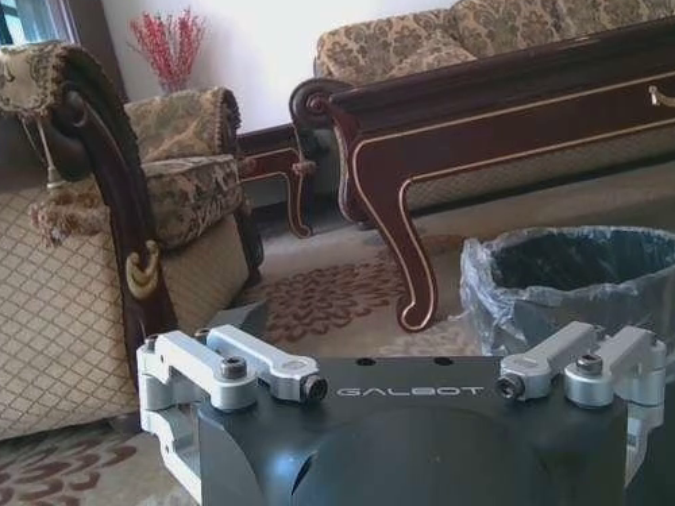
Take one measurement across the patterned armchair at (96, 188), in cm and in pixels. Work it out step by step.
Actual size ≈ 58.3 cm
Edges: (96, 64), (96, 418)
Size in pixels = 418 − 64 = 354 px
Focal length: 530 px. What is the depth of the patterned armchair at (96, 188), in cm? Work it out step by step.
Depth = focal length × actual size ÷ size in pixels = 530 × 58.3 ÷ 354 = 87.3 cm
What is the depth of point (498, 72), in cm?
100.3
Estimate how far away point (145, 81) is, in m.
3.010
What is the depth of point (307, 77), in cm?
300.2
